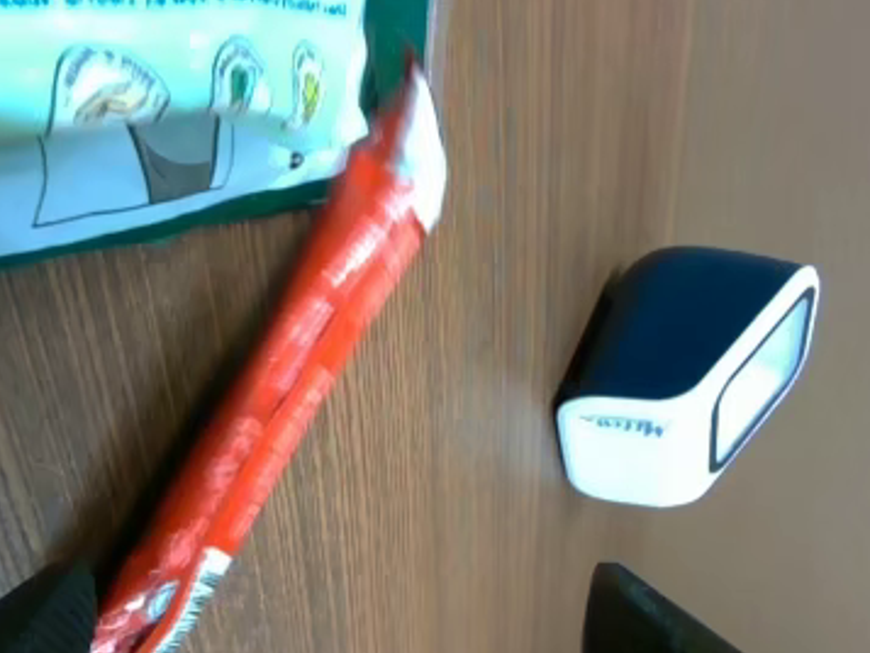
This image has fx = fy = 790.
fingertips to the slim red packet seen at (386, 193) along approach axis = 9.8 cm
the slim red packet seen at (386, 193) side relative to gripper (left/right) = Right
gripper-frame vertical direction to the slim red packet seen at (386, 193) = Up
